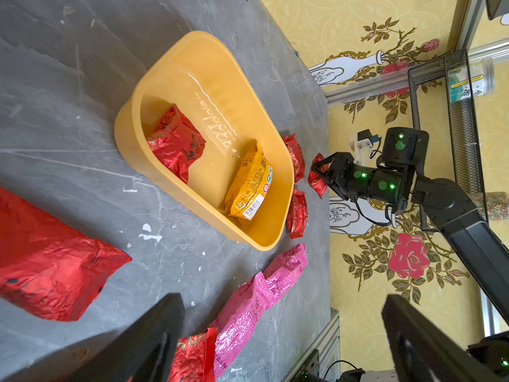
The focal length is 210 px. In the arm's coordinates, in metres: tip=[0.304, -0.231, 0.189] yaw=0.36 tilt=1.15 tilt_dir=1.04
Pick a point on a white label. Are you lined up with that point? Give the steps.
White label: pixel (255, 204)
Going straight down, the gripper lands at: (109, 266)
Error right in the picture: about 0.179 m
Error up in the picture: about 0.055 m
Picture right, in the arm's axes = (cos(yaw), sin(yaw)) = (cos(0.36), sin(0.36)) = (0.936, 0.352)
Picture up, in the arm's axes = (-sin(yaw), cos(yaw)) = (-0.352, 0.936)
Move = error right * picture right + error up * picture up = 0.179 * (0.936, 0.352) + 0.055 * (-0.352, 0.936) = (0.148, 0.114) m
Target = tip + move = (0.304, -0.231) + (0.148, 0.114) = (0.452, -0.117) m
Length of the move = sqrt(0.148^2 + 0.114^2) = 0.187 m
Lined up (within 0.02 m)? 0.187 >= 0.02, so no
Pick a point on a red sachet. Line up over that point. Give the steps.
Red sachet: pixel (177, 144)
Going straight down, the gripper lands at: (109, 266)
Error right in the picture: about 0.036 m
Error up in the picture: about 0.103 m
Picture right, in the arm's axes = (cos(yaw), sin(yaw)) = (cos(0.36), sin(0.36)) = (0.936, 0.352)
Picture up, in the arm's axes = (-sin(yaw), cos(yaw)) = (-0.352, 0.936)
Move = error right * picture right + error up * picture up = 0.036 * (0.936, 0.352) + 0.103 * (-0.352, 0.936) = (-0.003, 0.109) m
Target = tip + move = (0.304, -0.231) + (-0.003, 0.109) = (0.301, -0.122) m
Length of the move = sqrt((-0.003)^2 + 0.109^2) = 0.109 m
Already lined up (within 0.02 m)? 0.109 >= 0.02, so no
